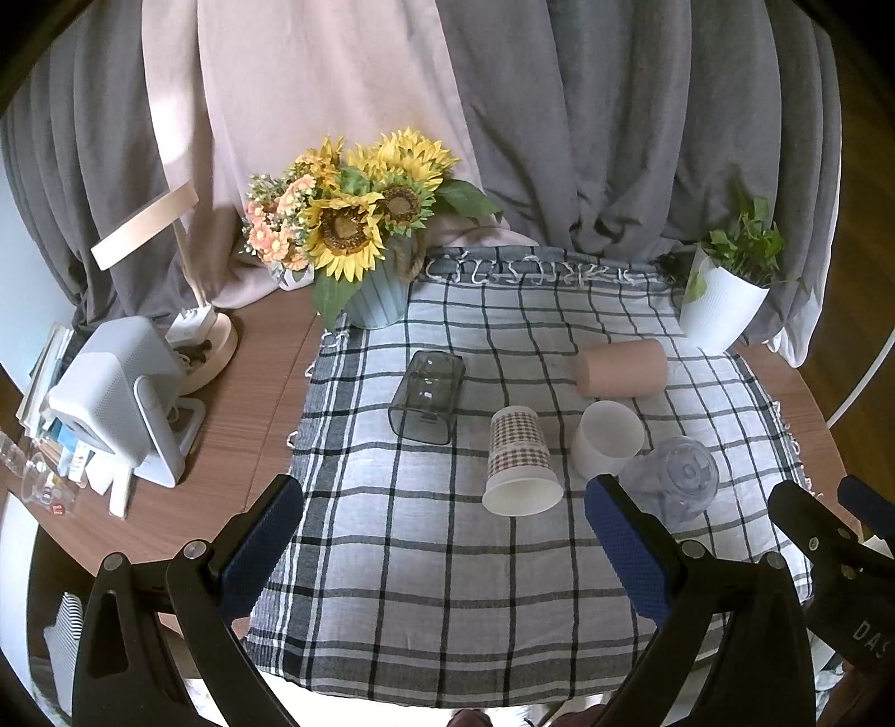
<question>If you cut out the sunflower vase and the patterned paper cup at (522, 462) and pasted them in a row keeping their left-to-right order, which would be leftmost, the patterned paper cup at (522, 462) or the sunflower vase?</question>
<answer>the sunflower vase</answer>
<question>To put the tan cup at (622, 368) dead centre, is aiming the camera a bit more to the right the correct fix?</question>
<answer>yes</answer>
<question>Would light from a torch held at the tan cup at (622, 368) have to travel left or right across the picture to reach the sunflower vase?</question>
<answer>left</answer>
<question>Want the white plant pot at (722, 314) farther from the image centre? Push it from which side, left or right?</question>
<answer>left</answer>
